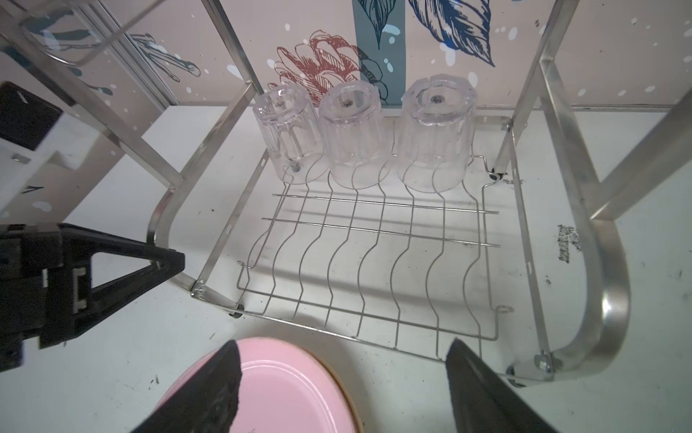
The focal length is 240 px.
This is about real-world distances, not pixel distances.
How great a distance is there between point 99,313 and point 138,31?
0.642 m

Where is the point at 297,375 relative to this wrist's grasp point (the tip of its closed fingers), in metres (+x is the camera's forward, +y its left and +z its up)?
(0.135, 0.043, -0.093)

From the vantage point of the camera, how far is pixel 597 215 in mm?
142

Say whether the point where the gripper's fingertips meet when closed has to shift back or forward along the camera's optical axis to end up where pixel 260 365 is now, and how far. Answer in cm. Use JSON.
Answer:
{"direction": "forward", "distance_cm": 14.5}

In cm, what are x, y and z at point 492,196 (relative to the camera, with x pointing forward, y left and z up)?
(32.2, -19.6, 2.1)

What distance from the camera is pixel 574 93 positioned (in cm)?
38.9

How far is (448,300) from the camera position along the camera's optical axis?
26.7 centimetres

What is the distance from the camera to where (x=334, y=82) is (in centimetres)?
49.7

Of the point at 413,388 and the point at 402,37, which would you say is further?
the point at 402,37

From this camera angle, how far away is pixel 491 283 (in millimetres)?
268

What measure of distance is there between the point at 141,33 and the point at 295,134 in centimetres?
54.3

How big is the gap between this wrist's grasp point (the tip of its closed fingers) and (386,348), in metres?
0.187

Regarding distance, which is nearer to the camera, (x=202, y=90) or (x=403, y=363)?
(x=403, y=363)

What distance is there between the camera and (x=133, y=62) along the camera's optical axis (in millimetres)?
578

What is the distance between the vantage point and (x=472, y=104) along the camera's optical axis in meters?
0.224

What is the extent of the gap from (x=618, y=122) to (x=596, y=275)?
36.7cm

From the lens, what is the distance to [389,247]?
30.9 cm

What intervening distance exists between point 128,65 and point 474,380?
33.04 inches

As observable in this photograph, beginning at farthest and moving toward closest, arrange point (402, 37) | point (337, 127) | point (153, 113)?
point (153, 113) > point (402, 37) > point (337, 127)

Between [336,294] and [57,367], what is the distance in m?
0.379

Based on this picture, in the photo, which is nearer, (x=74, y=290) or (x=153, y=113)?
(x=74, y=290)

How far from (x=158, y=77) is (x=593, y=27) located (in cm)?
86.7

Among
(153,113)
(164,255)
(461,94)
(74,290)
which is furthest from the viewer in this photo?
(153,113)

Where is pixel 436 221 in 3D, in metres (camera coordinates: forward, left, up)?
(0.317, -0.120, -0.010)

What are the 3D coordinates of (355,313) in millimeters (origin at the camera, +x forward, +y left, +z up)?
(278, -12, -107)

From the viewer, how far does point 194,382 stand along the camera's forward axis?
71 millimetres

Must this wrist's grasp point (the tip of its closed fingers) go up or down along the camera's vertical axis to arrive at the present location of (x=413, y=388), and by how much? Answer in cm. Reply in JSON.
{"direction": "down", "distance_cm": 10.8}
